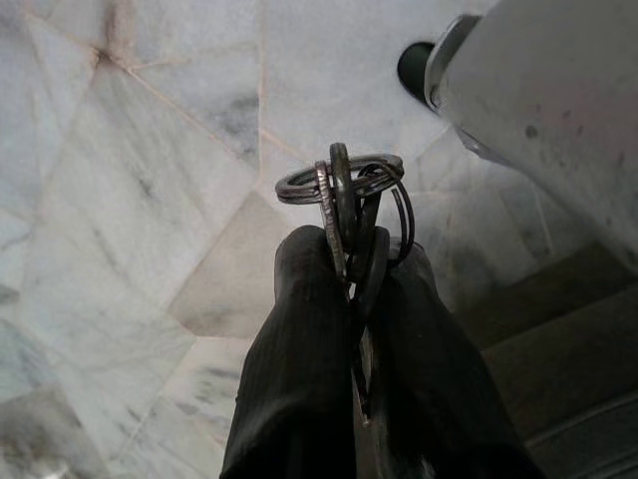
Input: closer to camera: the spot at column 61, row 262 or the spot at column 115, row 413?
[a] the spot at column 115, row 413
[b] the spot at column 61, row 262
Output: b
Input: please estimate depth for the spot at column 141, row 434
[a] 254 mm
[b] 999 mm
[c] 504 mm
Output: b
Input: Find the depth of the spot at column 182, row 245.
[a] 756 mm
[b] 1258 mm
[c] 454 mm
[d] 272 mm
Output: a
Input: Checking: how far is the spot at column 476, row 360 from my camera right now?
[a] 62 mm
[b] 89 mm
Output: a
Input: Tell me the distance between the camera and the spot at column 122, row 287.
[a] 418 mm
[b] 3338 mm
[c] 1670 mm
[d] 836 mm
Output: d
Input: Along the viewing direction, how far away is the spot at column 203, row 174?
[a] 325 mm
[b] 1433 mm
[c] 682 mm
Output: c
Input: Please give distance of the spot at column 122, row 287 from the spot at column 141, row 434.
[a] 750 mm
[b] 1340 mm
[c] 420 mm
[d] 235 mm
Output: c
